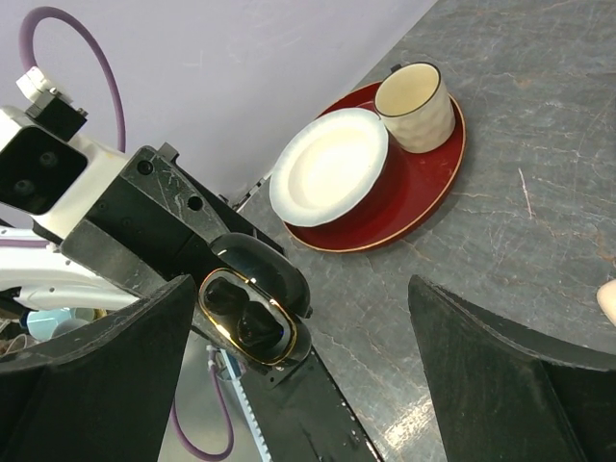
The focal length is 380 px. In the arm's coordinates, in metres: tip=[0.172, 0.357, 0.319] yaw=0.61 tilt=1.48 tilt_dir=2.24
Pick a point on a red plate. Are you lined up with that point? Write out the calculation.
Red plate: pixel (423, 207)
Spot straight below the gripper: (301, 284)
Offset right in the picture: about -0.005 m (measured in the arm's xy plane; from this camera angle, the point appears right of the landing spot)
Offset up in the picture: about 0.229 m
Picture right, in the arm's axes = (cos(yaw), sin(yaw)) = (cos(0.61), sin(0.61)) = (0.820, 0.573)
Picture up, in the arm's axes = (-sin(yaw), cos(yaw)) = (-0.573, 0.820)
Move = offset right * picture right + offset up * picture up = -0.005 * (0.820, 0.573) + 0.229 * (-0.573, 0.820) = (-0.135, 0.185) m
New position = tip + move = (0.172, 0.357) + (-0.135, 0.185) = (0.037, 0.542) m
Length of the move = sqrt((-0.135)^2 + 0.185^2) = 0.229 m
Lined up (within 0.02 m)? 0.229 >= 0.02, so no
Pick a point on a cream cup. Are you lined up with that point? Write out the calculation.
Cream cup: pixel (416, 101)
Spot straight below the gripper: (301, 284)
Offset right in the picture: about 0.030 m
Offset up in the picture: about 0.341 m
Picture right, in the arm's axes = (cos(yaw), sin(yaw)) = (cos(0.61), sin(0.61)) = (0.820, 0.573)
Picture up, in the arm's axes = (-sin(yaw), cos(yaw)) = (-0.573, 0.820)
Move = offset right * picture right + offset up * picture up = 0.030 * (0.820, 0.573) + 0.341 * (-0.573, 0.820) = (-0.171, 0.297) m
New position = tip + move = (0.172, 0.357) + (-0.171, 0.297) = (0.001, 0.654) m
Length of the move = sqrt((-0.171)^2 + 0.297^2) = 0.343 m
Lined up (within 0.02 m)? 0.343 >= 0.02, so no
